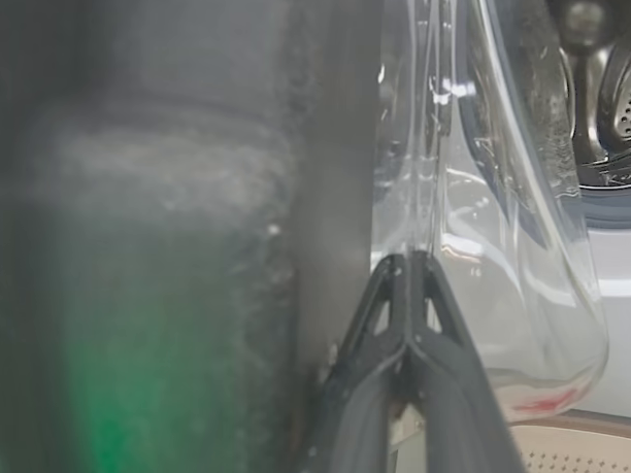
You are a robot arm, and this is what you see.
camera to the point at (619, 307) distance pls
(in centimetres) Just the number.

54.3

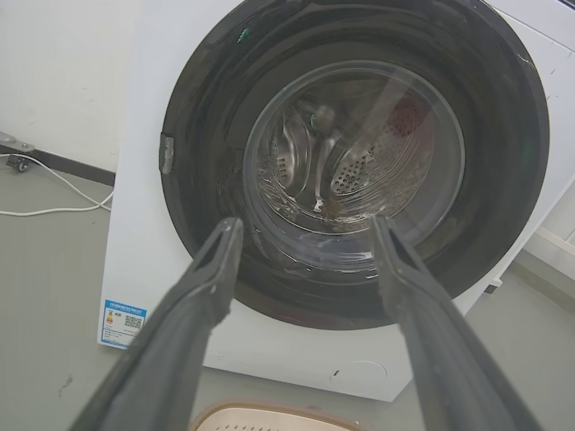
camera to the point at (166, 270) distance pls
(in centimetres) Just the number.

53.0

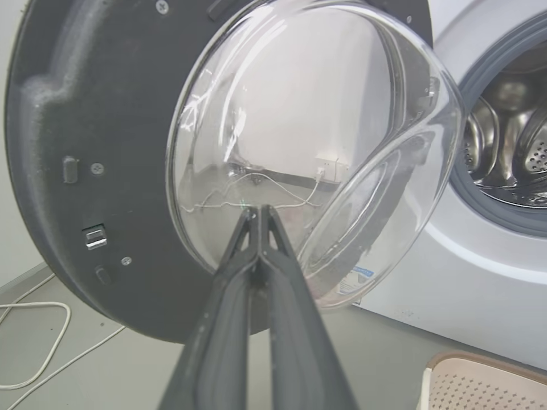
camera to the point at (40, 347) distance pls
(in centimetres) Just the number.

63.2

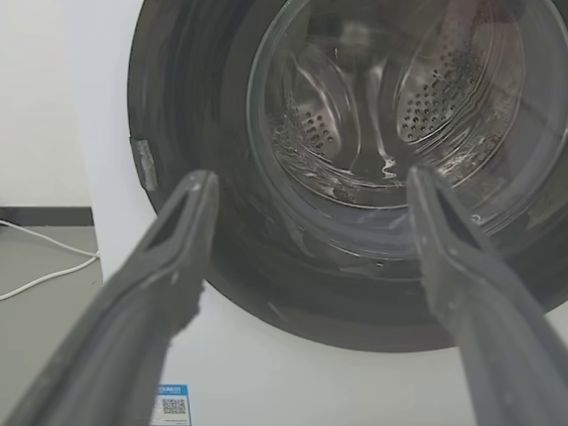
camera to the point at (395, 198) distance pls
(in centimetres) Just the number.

54.0

